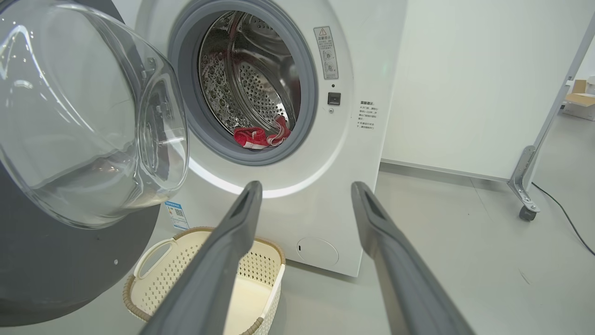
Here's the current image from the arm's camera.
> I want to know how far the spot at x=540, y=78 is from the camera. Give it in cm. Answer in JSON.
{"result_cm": 67.6}
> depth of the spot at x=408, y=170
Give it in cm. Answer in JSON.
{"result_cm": 105.8}
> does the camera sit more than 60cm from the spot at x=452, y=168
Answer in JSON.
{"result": true}
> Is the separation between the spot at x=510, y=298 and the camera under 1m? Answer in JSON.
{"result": true}
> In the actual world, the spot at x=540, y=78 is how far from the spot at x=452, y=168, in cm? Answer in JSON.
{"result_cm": 40.0}
